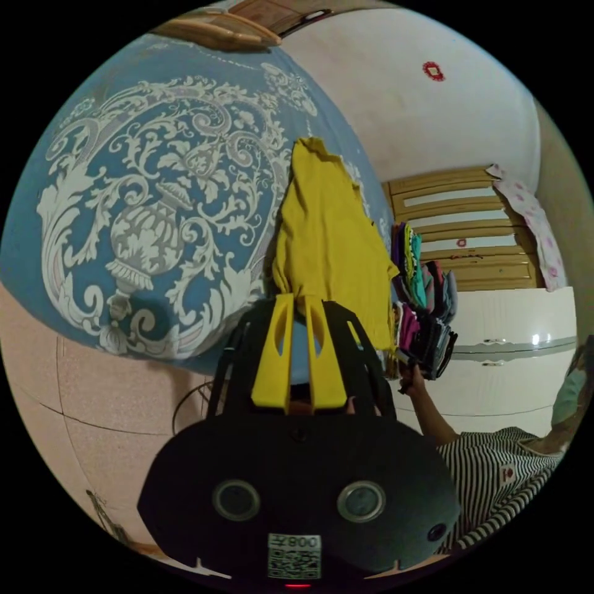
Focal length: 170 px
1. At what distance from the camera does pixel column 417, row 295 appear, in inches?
I'd estimate 48.2 inches.
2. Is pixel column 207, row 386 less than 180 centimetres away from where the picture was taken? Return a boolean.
true
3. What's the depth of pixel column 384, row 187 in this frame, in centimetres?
About 298.2 centimetres.
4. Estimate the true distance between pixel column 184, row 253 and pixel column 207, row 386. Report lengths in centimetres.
Approximately 96.3 centimetres.
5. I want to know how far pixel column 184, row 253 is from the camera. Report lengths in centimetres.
Estimated at 20.2 centimetres.
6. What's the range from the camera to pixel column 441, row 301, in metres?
It's about 1.523 metres away.
